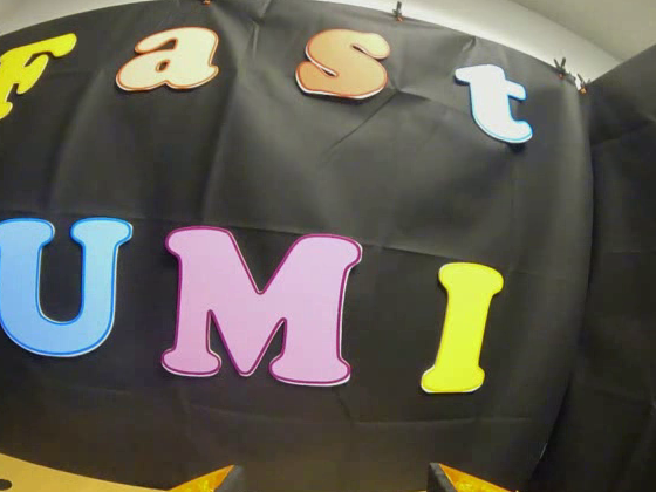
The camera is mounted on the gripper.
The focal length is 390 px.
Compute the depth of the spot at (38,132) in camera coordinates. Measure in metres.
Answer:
0.616
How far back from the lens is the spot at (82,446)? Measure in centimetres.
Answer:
54.8
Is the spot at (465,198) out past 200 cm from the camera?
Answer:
nope
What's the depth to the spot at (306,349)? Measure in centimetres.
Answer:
65.9
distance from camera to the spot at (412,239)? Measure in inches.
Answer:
29.3
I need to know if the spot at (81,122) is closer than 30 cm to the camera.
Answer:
nope
